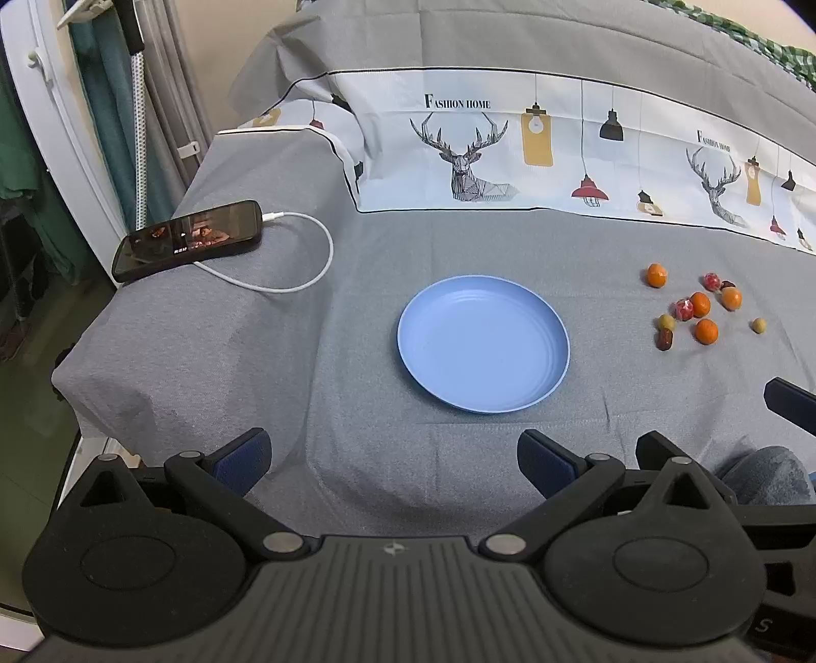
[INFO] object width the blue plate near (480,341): 19.7 cm
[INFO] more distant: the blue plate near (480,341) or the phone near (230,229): the blue plate
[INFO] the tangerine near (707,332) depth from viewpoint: 39.5 cm
